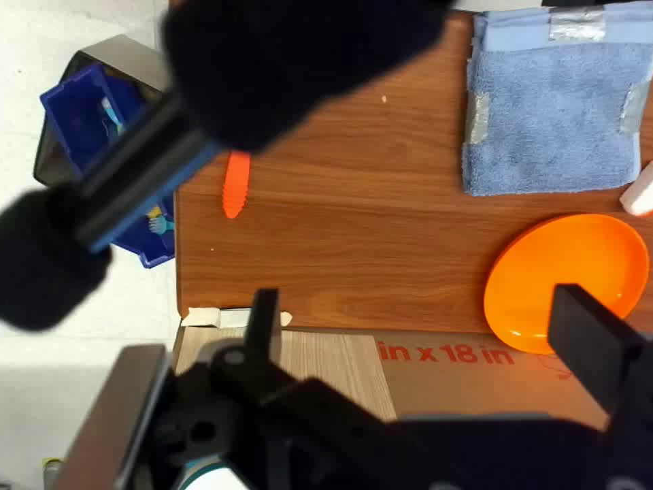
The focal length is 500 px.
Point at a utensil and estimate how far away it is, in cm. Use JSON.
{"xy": [237, 183], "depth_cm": 48.9}
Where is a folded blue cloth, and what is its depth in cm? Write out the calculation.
Location: (551, 122)
Edge pixels: (467, 103), (647, 95)
Apparent span = √((647 - 467)² + (103 - 95)²) = 180 px
Real span ≈ 17.4 cm
Depth = focal length × real span / apparent span = 500 × 17.4 / 180 = 48.3 cm
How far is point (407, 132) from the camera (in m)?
0.482
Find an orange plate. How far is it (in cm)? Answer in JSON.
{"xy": [565, 258], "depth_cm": 55.8}
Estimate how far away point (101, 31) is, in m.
0.809
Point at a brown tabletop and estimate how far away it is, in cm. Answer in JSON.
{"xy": [386, 265], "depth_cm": 55.2}
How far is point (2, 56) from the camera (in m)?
0.818
